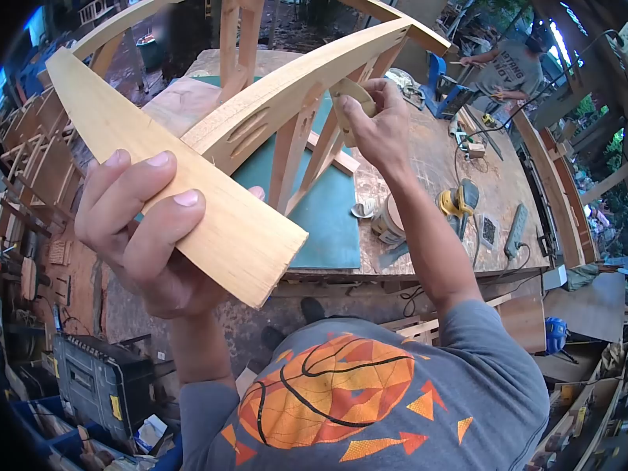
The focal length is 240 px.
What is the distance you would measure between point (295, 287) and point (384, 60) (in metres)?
1.011

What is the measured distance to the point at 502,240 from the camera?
2.495ft

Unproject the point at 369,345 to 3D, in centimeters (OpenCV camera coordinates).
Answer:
(7.2, 14.9, 29.6)

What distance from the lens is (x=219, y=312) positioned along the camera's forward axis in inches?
50.38

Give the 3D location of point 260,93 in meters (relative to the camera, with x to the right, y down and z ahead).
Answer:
(-0.033, -0.084, 0.124)

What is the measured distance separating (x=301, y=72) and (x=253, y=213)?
109mm

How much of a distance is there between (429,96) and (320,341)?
43.80 inches

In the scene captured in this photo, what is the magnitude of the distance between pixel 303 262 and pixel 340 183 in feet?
0.771

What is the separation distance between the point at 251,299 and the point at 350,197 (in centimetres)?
56.3

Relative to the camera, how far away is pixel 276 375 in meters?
0.321

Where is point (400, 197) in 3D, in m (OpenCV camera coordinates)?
(0.116, -0.051, 0.310)

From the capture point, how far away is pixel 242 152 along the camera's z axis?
14.2 centimetres

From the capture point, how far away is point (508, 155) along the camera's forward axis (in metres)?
0.985

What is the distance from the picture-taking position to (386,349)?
0.260 metres

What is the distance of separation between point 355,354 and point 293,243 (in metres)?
0.253

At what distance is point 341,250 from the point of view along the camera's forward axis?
570 millimetres

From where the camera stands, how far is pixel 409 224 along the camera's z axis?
32.4 cm

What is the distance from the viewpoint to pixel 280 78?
0.433 feet
